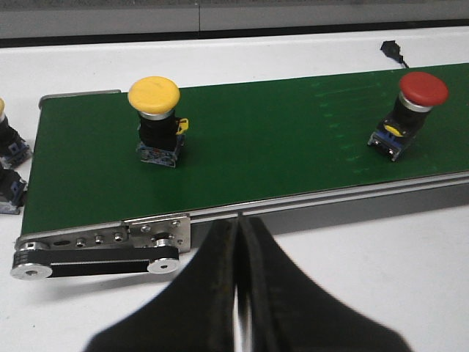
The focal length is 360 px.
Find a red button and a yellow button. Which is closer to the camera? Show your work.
Red button: pixel (421, 87), depth ≈ 30.2 cm
Yellow button: pixel (154, 94), depth ≈ 27.0 cm
Compare the depths: 27.0 < 30.2
Closer to the camera: yellow button
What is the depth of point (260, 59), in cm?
54.4
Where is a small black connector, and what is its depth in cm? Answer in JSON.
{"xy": [390, 47], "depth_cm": 57.2}
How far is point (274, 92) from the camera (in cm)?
39.7
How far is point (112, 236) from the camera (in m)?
0.293
